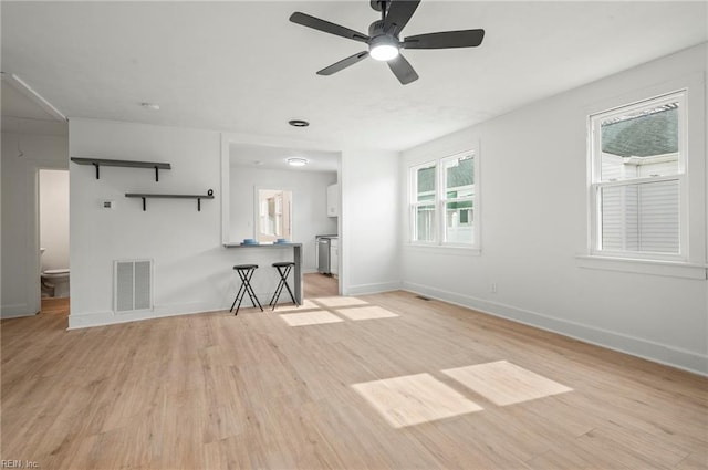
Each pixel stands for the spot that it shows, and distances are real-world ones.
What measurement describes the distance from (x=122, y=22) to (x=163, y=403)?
8.50 ft

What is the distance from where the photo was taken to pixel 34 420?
2154 mm

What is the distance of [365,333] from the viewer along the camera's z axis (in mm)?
3881

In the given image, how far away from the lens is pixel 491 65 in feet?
10.0

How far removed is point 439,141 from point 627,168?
8.95ft

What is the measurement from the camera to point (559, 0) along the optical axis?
7.14ft

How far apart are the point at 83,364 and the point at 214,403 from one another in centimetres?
161

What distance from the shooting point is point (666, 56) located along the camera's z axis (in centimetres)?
291

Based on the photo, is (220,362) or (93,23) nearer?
(93,23)

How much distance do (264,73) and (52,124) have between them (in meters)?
3.39

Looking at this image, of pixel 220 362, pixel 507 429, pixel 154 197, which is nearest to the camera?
pixel 507 429

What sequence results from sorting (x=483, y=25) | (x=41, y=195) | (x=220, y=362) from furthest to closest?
(x=41, y=195) → (x=220, y=362) → (x=483, y=25)

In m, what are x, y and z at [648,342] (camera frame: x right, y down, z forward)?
(2.57, 0.94, 3.04)

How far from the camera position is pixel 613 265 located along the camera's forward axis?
330 cm

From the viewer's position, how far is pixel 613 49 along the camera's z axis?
278cm

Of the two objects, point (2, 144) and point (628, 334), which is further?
point (2, 144)

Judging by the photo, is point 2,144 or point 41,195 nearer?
point 2,144

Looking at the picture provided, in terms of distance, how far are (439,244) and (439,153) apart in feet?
4.81

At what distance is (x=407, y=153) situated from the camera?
631cm

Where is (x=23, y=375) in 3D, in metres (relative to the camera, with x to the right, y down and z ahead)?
(-2.69, 1.14, 2.84)

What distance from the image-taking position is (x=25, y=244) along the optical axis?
495cm

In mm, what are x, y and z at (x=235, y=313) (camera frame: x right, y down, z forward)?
(-1635, 1080, 4793)

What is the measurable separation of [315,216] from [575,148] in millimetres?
6265
